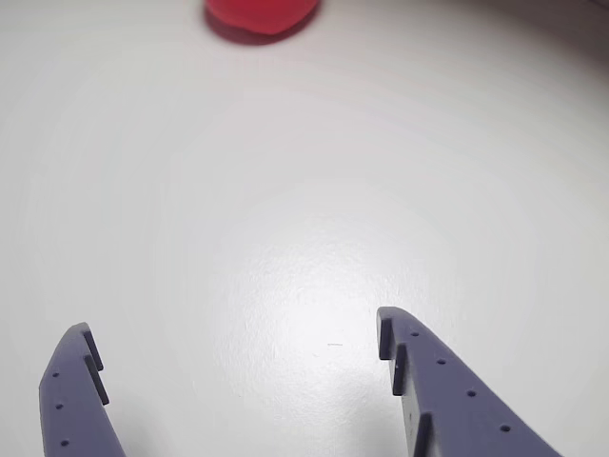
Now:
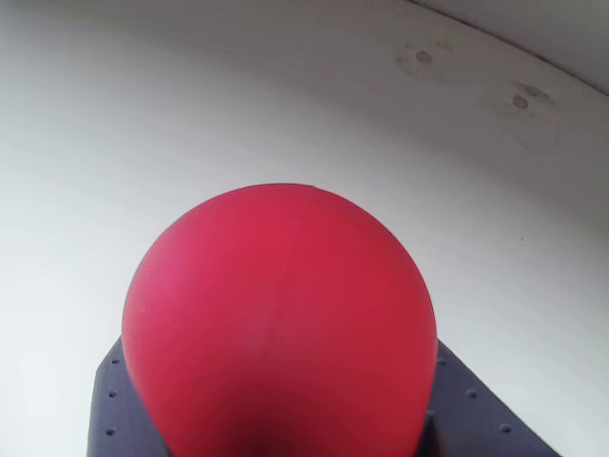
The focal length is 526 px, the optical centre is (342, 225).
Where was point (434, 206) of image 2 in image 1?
[356, 22]
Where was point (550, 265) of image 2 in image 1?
[420, 43]
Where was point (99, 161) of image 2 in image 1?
[177, 18]
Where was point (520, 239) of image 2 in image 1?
[403, 34]
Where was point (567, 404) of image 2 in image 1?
[432, 97]
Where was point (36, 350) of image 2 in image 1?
[136, 96]
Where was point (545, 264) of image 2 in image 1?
[417, 43]
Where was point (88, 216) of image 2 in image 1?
[172, 39]
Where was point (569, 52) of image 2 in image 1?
out of view
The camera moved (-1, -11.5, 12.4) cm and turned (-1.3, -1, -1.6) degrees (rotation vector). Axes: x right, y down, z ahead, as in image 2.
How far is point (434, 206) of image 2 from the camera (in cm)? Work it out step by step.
Same point in image 1: (356, 22)
Lens distortion: too large to triangulate
Estimated depth ≈ 15.0 cm
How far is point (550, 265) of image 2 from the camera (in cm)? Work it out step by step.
Same point in image 1: (420, 43)
Lens distortion: too large to triangulate
Estimated depth ≈ 14.1 cm
